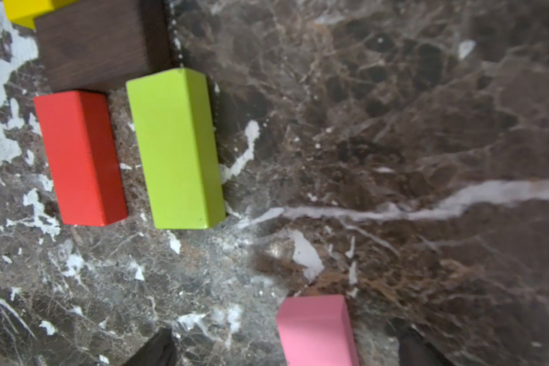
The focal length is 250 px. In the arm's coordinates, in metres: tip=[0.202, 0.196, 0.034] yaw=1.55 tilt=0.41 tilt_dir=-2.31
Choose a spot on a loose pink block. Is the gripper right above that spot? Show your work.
Loose pink block: pixel (317, 356)
Going straight down, the gripper lands at: (295, 324)
Error right in the image ≈ 0.009 m
Error up in the image ≈ -0.013 m
Image right, in the arm's axes = (cos(yaw), sin(yaw)) = (cos(1.55), sin(1.55)) = (0.021, 1.000)
Image up, in the arm's axes = (-sin(yaw), cos(yaw)) = (-1.000, 0.021)
Move = error right * image right + error up * image up = 0.009 * (0.021, 1.000) + (-0.013) * (-1.000, 0.021) = (0.013, 0.009) m
Target = tip + move = (0.202, 0.196) + (0.013, 0.009) = (0.215, 0.205) m
Length of the move = sqrt(0.013^2 + 0.009^2) = 0.016 m
Lined up (within 0.02 m)? 0.016 < 0.02, so yes
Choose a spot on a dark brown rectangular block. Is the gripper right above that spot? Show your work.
Dark brown rectangular block: pixel (103, 36)
Going straight down, the gripper lands at: (295, 324)
Error right in the image ≈ -0.080 m
Error up in the image ≈ 0.108 m
Image right, in the arm's axes = (cos(yaw), sin(yaw)) = (cos(1.55), sin(1.55)) = (0.021, 1.000)
Image up, in the arm's axes = (-sin(yaw), cos(yaw)) = (-1.000, 0.021)
Move = error right * image right + error up * image up = -0.080 * (0.021, 1.000) + 0.108 * (-1.000, 0.021) = (-0.110, -0.078) m
Target = tip + move = (0.202, 0.196) + (-0.110, -0.078) = (0.092, 0.118) m
Length of the move = sqrt((-0.110)^2 + (-0.078)^2) = 0.135 m
Lined up (within 0.02 m)? 0.135 >= 0.02, so no
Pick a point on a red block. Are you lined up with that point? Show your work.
Red block: pixel (78, 157)
Going straight down, the gripper lands at: (295, 324)
Error right in the image ≈ -0.106 m
Error up in the image ≈ 0.063 m
Image right, in the arm's axes = (cos(yaw), sin(yaw)) = (cos(1.55), sin(1.55)) = (0.021, 1.000)
Image up, in the arm's axes = (-sin(yaw), cos(yaw)) = (-1.000, 0.021)
Move = error right * image right + error up * image up = -0.106 * (0.021, 1.000) + 0.063 * (-1.000, 0.021) = (-0.065, -0.105) m
Target = tip + move = (0.202, 0.196) + (-0.065, -0.105) = (0.137, 0.091) m
Length of the move = sqrt((-0.065)^2 + (-0.105)^2) = 0.123 m
Lined up (within 0.02 m)? 0.123 >= 0.02, so no
